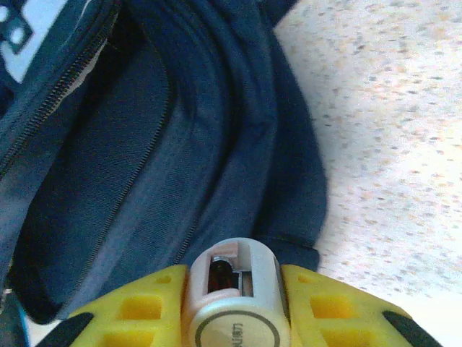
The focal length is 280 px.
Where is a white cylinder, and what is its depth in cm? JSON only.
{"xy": [234, 303], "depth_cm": 6.4}
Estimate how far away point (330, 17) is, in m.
0.174
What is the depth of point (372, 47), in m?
0.161
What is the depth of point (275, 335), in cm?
6.7
